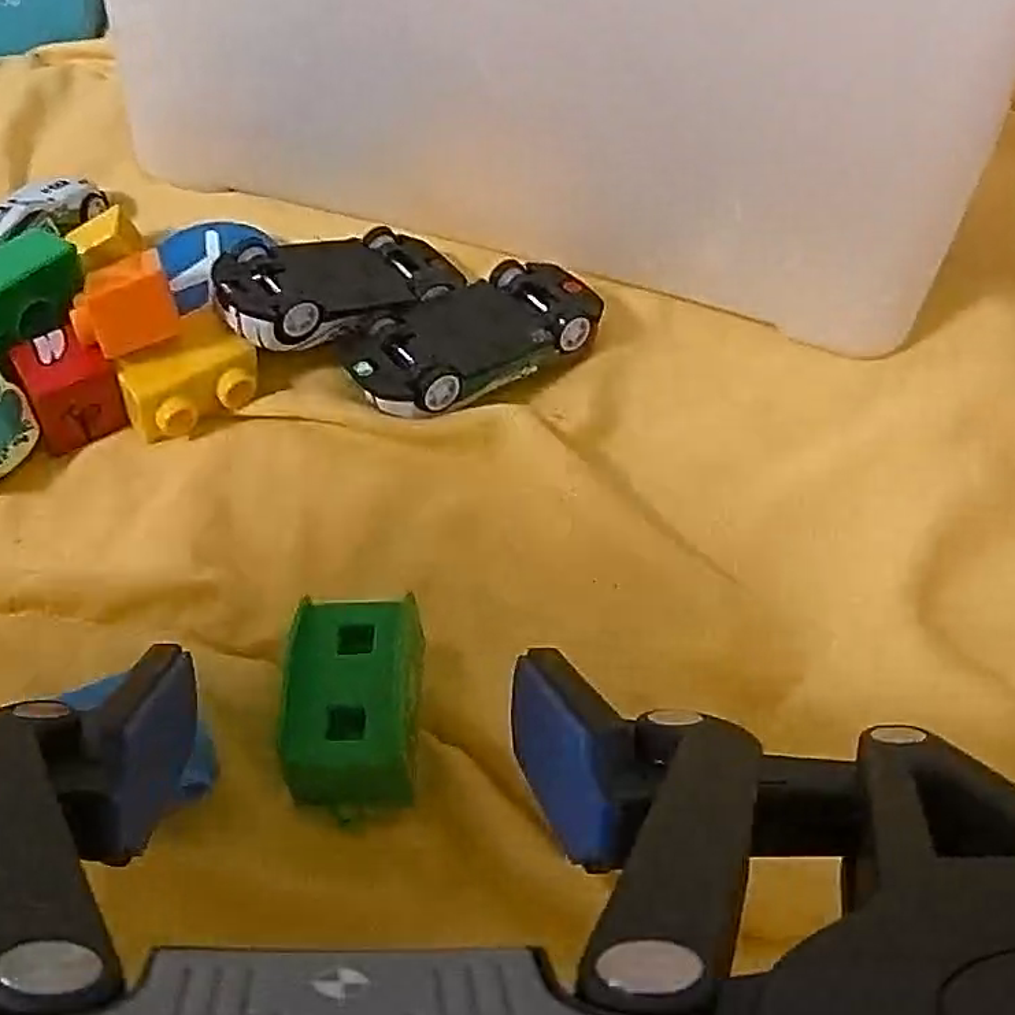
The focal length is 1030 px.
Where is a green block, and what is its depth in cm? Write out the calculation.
Pixel: (349, 703)
Endpoints: (343, 818), (355, 602)
Span in the image = √((355 − 343)² + (818 − 602)²) = 216 px
True span ≈ 3.8 cm
Distance = focal length × true span ÷ span in the image = 1030 × 3.8 ÷ 216 = 18.1 cm
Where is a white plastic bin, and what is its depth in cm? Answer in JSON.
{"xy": [575, 59], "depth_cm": 22.4}
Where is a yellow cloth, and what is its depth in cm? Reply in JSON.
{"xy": [849, 552], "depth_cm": 20.0}
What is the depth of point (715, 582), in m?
0.199
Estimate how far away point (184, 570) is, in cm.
20.6
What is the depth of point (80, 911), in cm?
6.3
